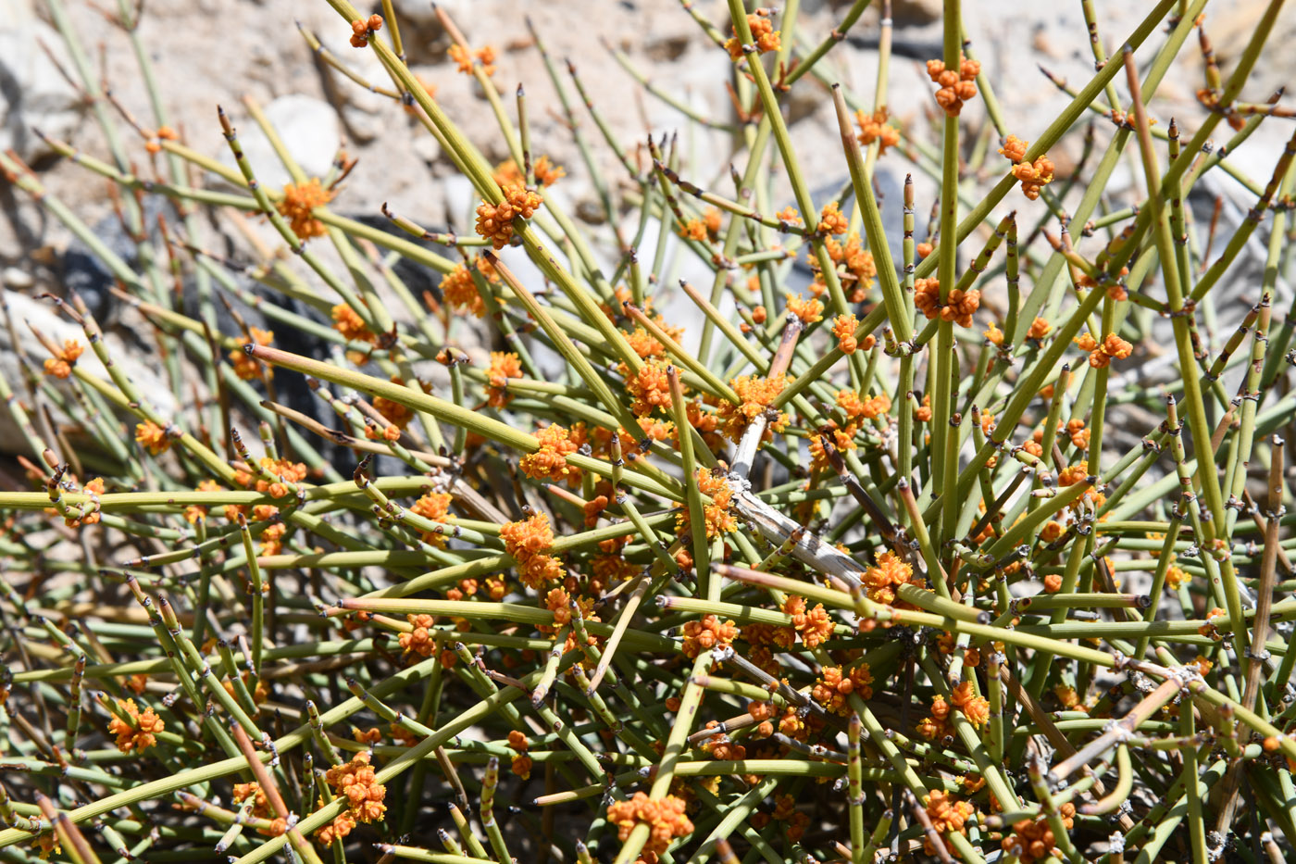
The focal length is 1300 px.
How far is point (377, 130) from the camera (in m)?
0.385
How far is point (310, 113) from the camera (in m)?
0.376
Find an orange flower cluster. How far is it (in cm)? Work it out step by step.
Pixel: (654, 818)
Endpoints: (608, 812), (692, 827)
Apparent size = sqrt((692 - 608)^2 + (827 - 812)^2) = 85 px
Actual size ≈ 1.2 cm
Distance from the camera = focal length * actual size / apparent size = 1300 * 1.2 / 85 = 18.4 cm
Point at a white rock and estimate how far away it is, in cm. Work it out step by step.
Pixel: (297, 138)
Endpoints: (223, 162), (337, 122)
Apparent size = sqrt((337 - 223)^2 + (162 - 122)^2) = 121 px
Actual size ≈ 3.5 cm
Distance from the camera = focal length * actual size / apparent size = 1300 * 3.5 / 121 = 37.6 cm
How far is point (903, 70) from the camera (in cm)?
40.6
